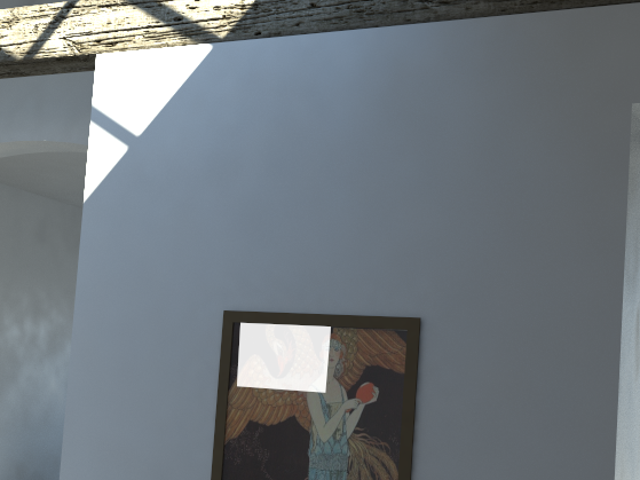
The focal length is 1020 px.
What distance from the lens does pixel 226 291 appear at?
12.0ft

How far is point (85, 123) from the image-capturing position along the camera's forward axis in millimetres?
5625

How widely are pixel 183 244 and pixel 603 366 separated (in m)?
1.56

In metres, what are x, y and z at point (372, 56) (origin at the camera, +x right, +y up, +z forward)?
(0.18, 0.63, 3.58)

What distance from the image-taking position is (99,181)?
13.0 ft

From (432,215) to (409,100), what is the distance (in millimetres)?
411

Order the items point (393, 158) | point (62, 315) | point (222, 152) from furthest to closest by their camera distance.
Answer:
point (62, 315) > point (222, 152) > point (393, 158)

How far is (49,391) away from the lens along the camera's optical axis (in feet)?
31.5

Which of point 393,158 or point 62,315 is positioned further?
point 62,315

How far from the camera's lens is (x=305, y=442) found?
3438mm

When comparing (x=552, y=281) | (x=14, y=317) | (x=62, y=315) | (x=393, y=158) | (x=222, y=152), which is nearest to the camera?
(x=552, y=281)

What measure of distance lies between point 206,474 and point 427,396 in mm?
866

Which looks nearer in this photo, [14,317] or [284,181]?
[284,181]

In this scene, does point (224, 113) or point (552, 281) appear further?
point (224, 113)

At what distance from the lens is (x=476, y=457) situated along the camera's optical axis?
10.5 ft

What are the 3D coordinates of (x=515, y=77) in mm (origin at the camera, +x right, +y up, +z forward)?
(631, 523, 3363)

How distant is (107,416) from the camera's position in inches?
149

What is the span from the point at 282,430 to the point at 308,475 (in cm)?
18

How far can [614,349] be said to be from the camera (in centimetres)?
310

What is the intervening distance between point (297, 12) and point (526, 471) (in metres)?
1.80

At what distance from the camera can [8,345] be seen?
9060mm

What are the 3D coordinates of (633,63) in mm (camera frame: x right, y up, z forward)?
(963, 539, 3220)

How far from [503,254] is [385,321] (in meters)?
0.44
